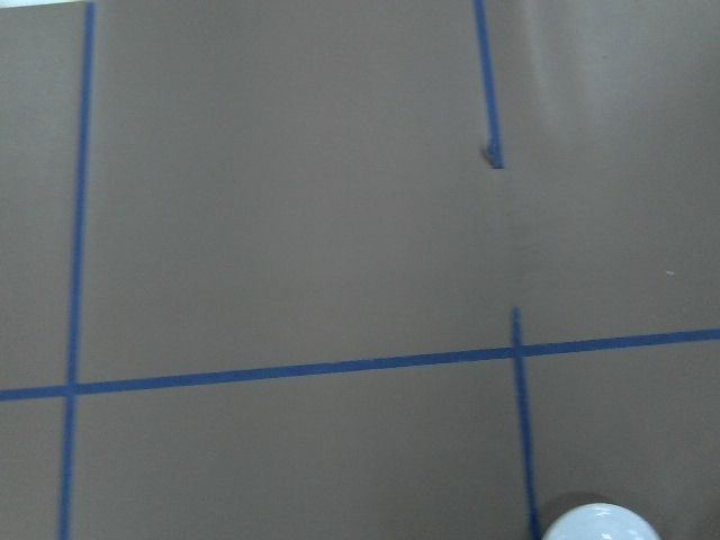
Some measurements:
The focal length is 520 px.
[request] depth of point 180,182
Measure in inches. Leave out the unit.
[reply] 19.3
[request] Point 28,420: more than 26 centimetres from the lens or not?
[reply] yes
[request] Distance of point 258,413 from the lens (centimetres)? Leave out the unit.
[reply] 45.6
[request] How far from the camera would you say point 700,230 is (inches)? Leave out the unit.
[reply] 19.3
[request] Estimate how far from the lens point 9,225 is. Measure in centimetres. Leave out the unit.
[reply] 48.2
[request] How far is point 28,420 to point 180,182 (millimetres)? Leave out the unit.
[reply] 247
